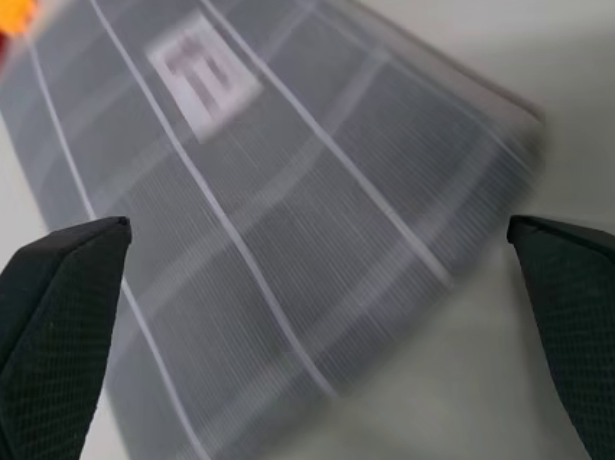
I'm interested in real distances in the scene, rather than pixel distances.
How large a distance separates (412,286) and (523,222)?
2.3 cm

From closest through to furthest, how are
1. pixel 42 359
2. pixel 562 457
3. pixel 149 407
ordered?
1. pixel 42 359
2. pixel 562 457
3. pixel 149 407

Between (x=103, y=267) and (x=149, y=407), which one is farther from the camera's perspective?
(x=149, y=407)

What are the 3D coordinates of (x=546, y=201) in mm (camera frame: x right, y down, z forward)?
(41, -5, 100)

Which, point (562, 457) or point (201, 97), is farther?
point (201, 97)

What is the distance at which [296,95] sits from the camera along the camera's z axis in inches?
5.71

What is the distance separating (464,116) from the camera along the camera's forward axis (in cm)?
11.4

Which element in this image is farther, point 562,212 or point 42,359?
point 562,212

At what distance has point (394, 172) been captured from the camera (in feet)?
0.39

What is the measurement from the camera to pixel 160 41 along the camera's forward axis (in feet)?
0.63

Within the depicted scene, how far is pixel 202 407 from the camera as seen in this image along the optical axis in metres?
0.13

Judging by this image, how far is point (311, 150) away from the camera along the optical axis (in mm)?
136

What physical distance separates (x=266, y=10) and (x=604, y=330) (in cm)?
12.8

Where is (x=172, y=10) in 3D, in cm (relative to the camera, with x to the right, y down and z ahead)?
(-4.8, -7.7, 19.4)

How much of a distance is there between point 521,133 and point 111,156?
128 mm

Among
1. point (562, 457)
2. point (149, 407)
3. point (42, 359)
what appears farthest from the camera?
point (149, 407)

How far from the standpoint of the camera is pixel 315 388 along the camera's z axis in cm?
11.6

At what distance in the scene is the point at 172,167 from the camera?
6.42 inches

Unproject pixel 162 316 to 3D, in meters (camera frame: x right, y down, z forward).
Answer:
(-0.037, 0.022, 0.144)

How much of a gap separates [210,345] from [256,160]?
47mm

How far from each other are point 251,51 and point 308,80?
2.8 centimetres

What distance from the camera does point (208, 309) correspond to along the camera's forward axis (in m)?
0.14

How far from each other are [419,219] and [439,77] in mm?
32
